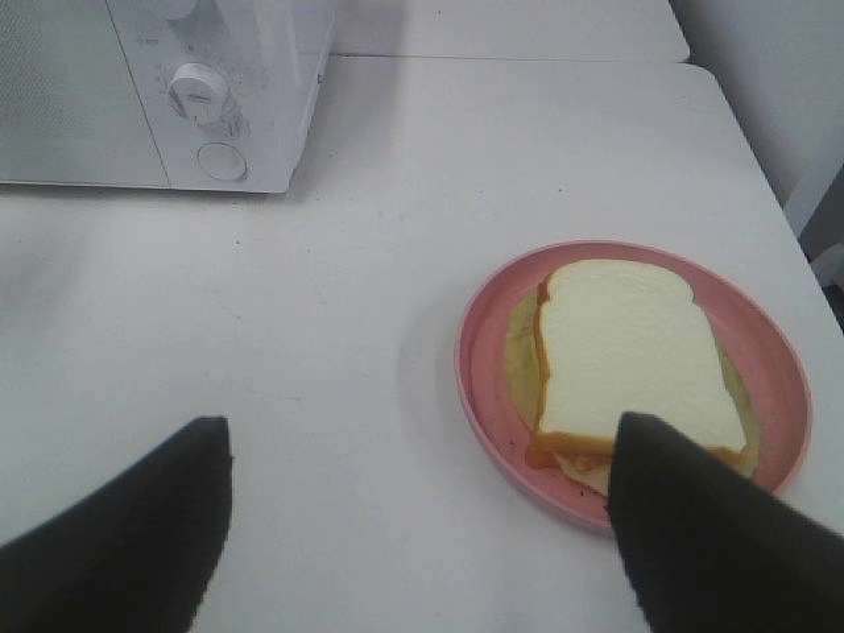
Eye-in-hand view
(1) State the lateral offset of the pink plate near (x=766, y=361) with respect to the gripper tips. Use m.
Solution: 0.220 m right.
(2) Would a 0.2 m advance of the TCP along its approach vector fall short of the pink plate? Return a boolean.
Solution: True
